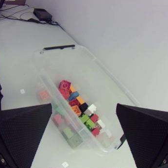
Camera-to-container at <104, 76> range? Reply in plain English.
I'd say 31.8 centimeters.
What's farther from the viewpoint: the spot at pixel <17, 41> or the spot at pixel <35, 165>? Reply in plain English.
Farther: the spot at pixel <17, 41>
Of the spot at pixel <129, 30> and the dark lid handle at <60, 47>, which is a longer way from the camera? Reply in plain English.
The spot at pixel <129, 30> is the farther one.
depth of the spot at pixel <137, 132>
Reply in plain English.
It's 6.5 centimeters away.
